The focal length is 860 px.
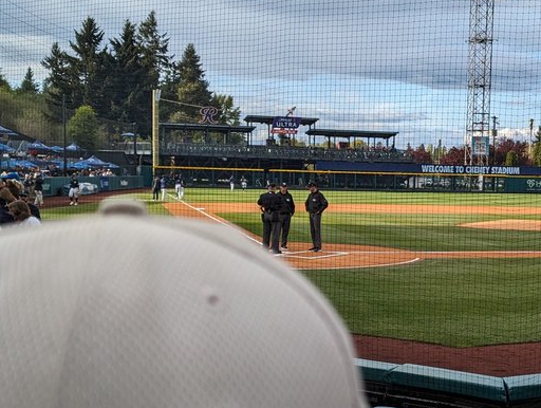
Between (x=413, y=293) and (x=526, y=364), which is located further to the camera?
(x=413, y=293)

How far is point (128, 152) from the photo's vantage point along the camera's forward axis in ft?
139

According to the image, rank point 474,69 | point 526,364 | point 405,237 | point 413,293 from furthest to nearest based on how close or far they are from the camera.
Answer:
point 405,237, point 474,69, point 413,293, point 526,364

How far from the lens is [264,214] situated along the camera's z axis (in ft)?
56.2

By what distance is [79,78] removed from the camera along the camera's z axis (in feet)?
154

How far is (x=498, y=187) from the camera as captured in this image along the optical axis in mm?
42962

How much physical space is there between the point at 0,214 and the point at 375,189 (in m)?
29.0

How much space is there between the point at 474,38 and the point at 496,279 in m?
4.46

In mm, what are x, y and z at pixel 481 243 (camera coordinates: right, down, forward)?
(5288, 979, 21051)

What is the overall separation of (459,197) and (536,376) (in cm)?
3297

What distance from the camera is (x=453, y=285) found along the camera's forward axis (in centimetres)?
1485

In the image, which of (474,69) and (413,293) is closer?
(413,293)

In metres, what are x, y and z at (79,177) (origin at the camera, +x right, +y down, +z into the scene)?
(-8.48, -1.15, 41.07)

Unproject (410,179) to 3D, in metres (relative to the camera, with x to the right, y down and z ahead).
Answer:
(6.37, -1.14, 38.69)

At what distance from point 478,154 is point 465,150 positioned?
4.58m

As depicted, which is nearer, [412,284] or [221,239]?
[221,239]

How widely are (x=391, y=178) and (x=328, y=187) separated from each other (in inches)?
113

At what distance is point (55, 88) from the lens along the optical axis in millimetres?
52624

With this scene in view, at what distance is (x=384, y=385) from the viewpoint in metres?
7.40

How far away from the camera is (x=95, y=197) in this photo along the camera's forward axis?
124ft

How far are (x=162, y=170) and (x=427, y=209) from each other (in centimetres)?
1133

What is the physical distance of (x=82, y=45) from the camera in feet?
141

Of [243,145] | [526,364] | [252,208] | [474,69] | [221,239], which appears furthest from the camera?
[243,145]
